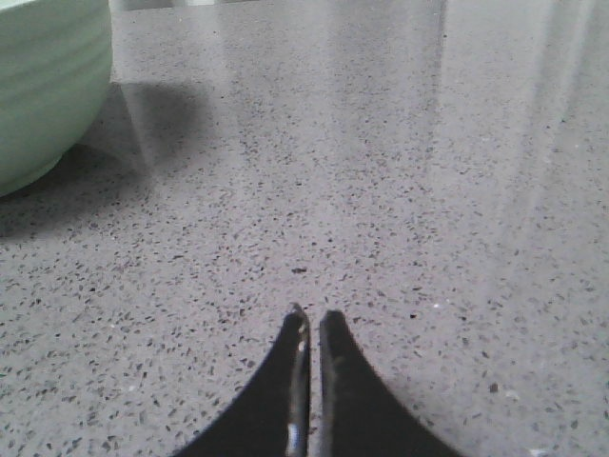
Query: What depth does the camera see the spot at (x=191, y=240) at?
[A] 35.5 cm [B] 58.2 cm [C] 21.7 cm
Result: [C]
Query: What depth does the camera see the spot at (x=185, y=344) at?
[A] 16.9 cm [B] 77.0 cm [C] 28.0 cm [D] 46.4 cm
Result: [A]
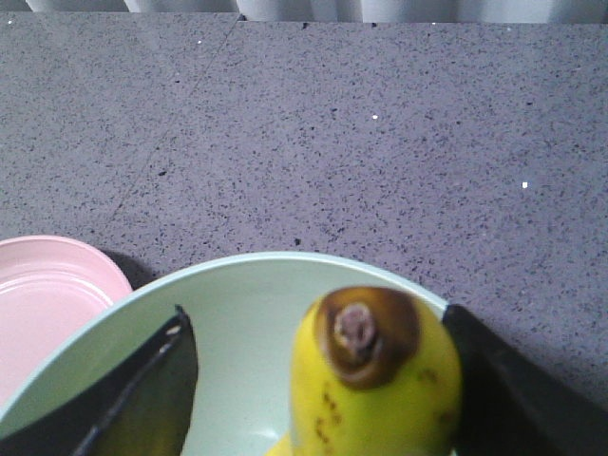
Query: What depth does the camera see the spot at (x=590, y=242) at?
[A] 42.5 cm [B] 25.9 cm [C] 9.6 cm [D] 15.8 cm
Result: [B]
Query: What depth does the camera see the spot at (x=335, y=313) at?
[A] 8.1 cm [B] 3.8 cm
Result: [A]
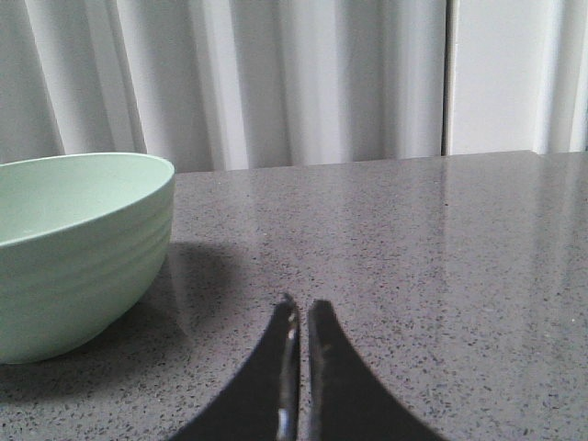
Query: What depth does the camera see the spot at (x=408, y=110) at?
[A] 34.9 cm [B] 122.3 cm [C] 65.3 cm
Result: [C]
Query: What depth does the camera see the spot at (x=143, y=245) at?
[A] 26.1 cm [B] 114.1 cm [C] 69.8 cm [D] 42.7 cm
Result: [A]
